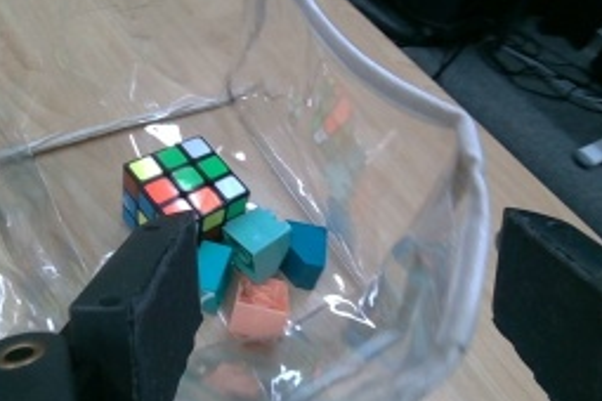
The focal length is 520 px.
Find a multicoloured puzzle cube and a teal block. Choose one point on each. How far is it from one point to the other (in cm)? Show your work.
Multicoloured puzzle cube: pixel (180, 178), depth ≈ 30.6 cm
Teal block: pixel (258, 234), depth ≈ 31.7 cm
Offset in the image plane ≈ 5.7 cm
Depth offset = 31.7 - 30.6 = 1.1 cm
Straight-line distance = sqrt(offset in the image plane^2 + depth offset^2) = sqrt(5.7^2 + 1.1^2) = 5.8 cm
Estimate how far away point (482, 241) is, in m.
0.153
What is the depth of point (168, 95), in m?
0.428
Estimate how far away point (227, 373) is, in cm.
30.1
